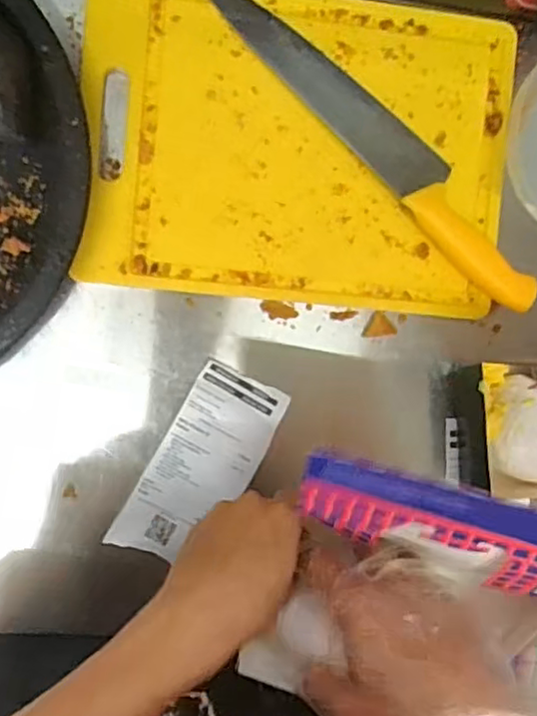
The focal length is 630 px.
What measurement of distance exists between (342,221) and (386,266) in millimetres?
52

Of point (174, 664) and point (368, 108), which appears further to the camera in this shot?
point (368, 108)

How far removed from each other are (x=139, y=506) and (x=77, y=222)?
224 millimetres

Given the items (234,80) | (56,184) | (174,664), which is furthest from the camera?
(234,80)

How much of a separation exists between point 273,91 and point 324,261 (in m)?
0.139

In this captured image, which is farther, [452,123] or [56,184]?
[452,123]

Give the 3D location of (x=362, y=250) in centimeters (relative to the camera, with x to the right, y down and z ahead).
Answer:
(7.7, -8.8, 52.0)

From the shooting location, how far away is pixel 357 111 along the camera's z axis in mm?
510

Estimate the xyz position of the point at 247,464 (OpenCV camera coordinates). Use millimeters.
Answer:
(-17, 86, 505)

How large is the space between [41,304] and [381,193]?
0.278 meters

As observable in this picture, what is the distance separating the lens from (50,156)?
1.458 ft

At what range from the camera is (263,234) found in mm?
505

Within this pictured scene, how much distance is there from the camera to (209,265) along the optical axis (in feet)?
1.656

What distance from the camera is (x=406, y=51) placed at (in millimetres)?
517

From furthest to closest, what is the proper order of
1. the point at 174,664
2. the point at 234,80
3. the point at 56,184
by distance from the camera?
the point at 234,80 > the point at 56,184 > the point at 174,664

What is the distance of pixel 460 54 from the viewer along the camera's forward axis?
52.4 cm

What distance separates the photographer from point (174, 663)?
327mm

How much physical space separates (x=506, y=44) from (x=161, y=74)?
0.937 feet

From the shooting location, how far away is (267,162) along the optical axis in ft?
1.650

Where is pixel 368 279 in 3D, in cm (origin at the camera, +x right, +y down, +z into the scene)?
(8.3, -6.5, 52.5)

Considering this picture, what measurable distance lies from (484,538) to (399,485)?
61 mm

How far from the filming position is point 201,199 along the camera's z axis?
499mm

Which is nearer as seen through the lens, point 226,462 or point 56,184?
point 56,184
